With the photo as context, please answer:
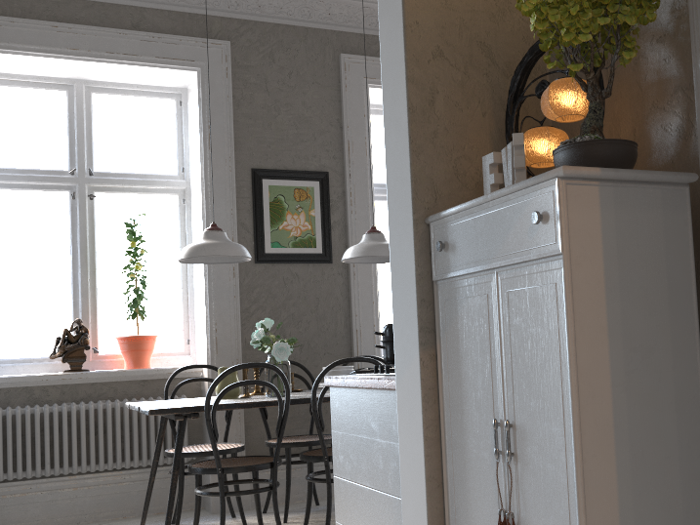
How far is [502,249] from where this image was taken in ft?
6.41

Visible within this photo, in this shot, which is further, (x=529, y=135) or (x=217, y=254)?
(x=217, y=254)

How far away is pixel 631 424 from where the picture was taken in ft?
5.67

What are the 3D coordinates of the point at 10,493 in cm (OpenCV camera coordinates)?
(-196, 134, 520)

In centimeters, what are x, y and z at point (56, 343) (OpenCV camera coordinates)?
(-177, 49, 545)

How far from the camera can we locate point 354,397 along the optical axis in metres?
2.91

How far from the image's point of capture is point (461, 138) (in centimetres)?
240

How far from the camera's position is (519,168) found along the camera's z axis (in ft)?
6.66

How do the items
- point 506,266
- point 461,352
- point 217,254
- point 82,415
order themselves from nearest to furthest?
point 506,266 < point 461,352 < point 217,254 < point 82,415

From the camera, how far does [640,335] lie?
176cm

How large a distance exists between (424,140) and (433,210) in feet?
0.64

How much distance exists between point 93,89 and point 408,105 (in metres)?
3.97

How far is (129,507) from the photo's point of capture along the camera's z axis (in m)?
5.41

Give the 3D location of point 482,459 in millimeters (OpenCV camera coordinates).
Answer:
(320, 476, 2055)

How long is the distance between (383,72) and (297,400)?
2158 millimetres

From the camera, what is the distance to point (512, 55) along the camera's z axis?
249 cm

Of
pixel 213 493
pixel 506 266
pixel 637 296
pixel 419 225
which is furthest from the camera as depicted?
pixel 213 493

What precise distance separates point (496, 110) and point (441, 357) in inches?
28.8

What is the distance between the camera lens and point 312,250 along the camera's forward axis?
5779mm

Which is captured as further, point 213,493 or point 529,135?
point 213,493

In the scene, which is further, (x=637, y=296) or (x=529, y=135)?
(x=529, y=135)

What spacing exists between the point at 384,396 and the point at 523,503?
2.77 feet

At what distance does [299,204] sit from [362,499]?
319cm
